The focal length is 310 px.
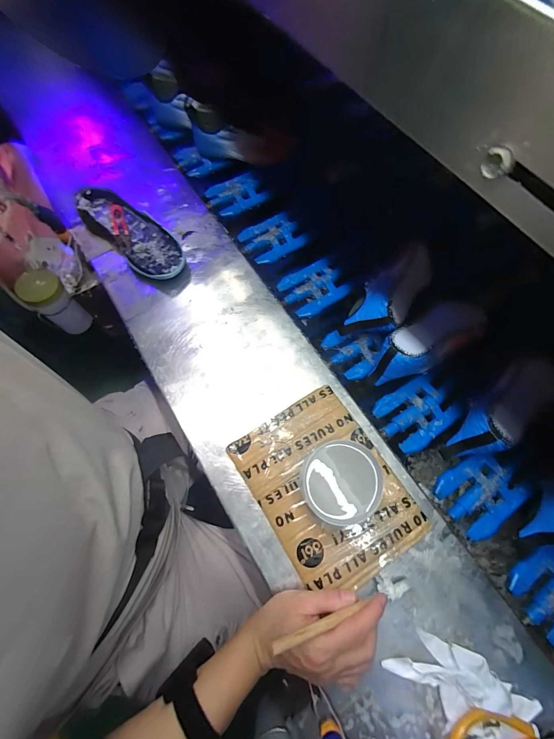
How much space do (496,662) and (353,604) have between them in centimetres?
19.8

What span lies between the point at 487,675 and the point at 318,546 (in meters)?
0.213

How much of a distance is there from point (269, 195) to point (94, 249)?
0.381 m

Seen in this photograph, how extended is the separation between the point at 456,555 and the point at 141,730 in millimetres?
388

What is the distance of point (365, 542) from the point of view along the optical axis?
15.64 inches

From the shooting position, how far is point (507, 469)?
0.472m

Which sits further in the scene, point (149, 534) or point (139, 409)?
point (139, 409)

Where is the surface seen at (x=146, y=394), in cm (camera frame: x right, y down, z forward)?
(-25.9, 4.9, 61.8)

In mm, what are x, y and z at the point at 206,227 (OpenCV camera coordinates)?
(-136, -273, 600)

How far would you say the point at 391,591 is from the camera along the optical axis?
36.2cm

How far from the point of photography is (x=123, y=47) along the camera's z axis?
27.10 inches

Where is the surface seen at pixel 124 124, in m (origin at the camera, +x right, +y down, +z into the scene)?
(-0.362, -0.584, 0.743)

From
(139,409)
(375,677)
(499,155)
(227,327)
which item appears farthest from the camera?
(139,409)

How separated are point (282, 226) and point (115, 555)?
1.987 ft

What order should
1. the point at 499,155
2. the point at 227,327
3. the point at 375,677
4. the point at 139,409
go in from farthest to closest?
1. the point at 139,409
2. the point at 227,327
3. the point at 375,677
4. the point at 499,155

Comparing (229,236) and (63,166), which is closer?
(229,236)

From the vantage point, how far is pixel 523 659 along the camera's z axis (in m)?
0.367

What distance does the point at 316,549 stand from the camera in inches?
15.71

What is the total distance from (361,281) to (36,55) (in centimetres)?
98.6

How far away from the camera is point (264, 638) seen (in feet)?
1.104

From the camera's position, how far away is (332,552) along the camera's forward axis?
396mm

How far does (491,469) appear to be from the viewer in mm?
471

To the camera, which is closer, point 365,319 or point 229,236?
point 365,319
